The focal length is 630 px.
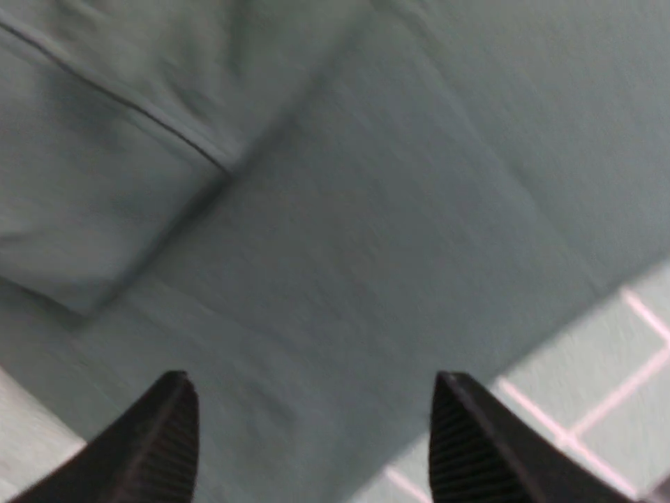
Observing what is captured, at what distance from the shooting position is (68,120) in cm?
16.9

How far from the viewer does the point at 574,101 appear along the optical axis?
18.8cm

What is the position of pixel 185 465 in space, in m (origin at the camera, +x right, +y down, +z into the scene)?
(-0.025, 0.035, 0.103)

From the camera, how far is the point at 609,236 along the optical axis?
198mm

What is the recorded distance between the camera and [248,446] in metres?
0.197

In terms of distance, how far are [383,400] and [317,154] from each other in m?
0.080

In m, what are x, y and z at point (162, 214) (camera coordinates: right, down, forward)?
(-0.049, -0.010, 0.177)

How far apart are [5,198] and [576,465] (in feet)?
0.509

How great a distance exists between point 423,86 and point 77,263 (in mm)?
111

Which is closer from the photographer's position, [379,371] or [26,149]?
[26,149]

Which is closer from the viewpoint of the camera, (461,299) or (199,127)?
(199,127)

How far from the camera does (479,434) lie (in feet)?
0.304

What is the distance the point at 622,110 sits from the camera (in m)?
0.190

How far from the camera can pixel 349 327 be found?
7.59 inches

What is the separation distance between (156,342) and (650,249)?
154mm

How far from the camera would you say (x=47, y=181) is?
171 mm

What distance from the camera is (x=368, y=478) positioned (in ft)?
0.673

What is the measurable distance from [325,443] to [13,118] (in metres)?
0.132

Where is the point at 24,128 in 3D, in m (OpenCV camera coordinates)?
(-0.084, -0.033, 0.168)
